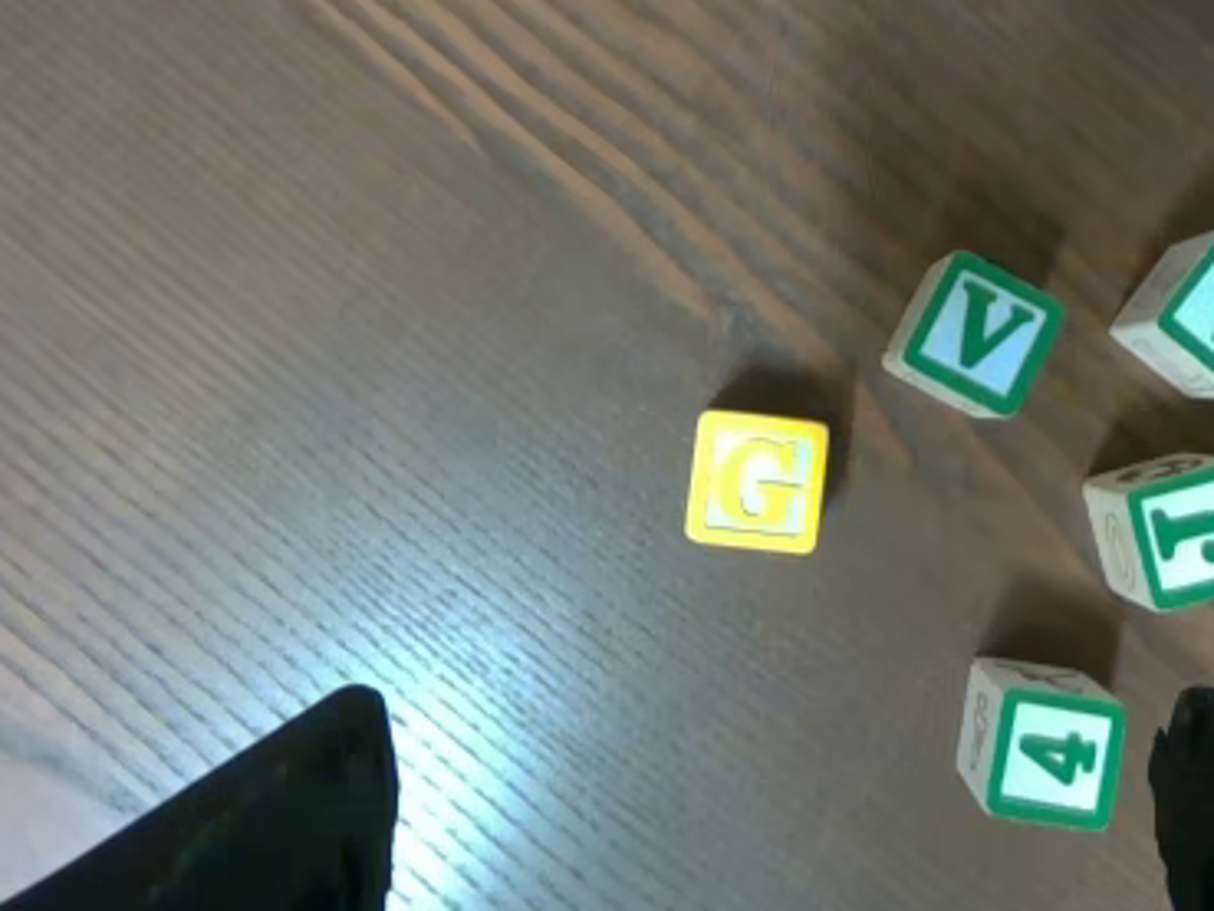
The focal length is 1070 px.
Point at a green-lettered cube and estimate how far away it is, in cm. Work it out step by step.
Pixel: (1041, 735)
Opposite edges: (1028, 821), (1053, 669)
Size in pixels = √((1053 − 1028)² + (821 − 669)²) = 154 px
Actual size ≈ 3.5 cm
Depth = focal length × actual size / size in pixels = 1070 × 3.5 / 154 = 24.3 cm
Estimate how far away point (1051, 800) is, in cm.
24.7
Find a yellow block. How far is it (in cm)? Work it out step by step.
Pixel: (755, 488)
Opposite edges: (691, 475), (822, 489)
Size in pixels = √((822 − 691)² + (489 − 475)²) = 132 px
Actual size ≈ 3.0 cm
Depth = focal length × actual size / size in pixels = 1070 × 3.0 / 132 = 24.3 cm
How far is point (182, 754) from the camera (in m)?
0.27
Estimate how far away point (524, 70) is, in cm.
27.6
